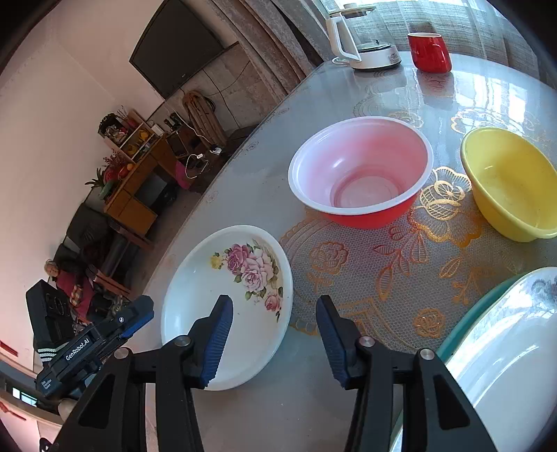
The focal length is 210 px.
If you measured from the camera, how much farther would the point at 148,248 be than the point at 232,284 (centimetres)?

About 202.4 cm.

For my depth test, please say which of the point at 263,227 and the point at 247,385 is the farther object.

The point at 263,227.

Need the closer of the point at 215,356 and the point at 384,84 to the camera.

The point at 215,356.

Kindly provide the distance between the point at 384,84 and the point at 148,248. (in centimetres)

About 260.8 cm.

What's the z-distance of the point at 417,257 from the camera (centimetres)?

About 13.2 cm.

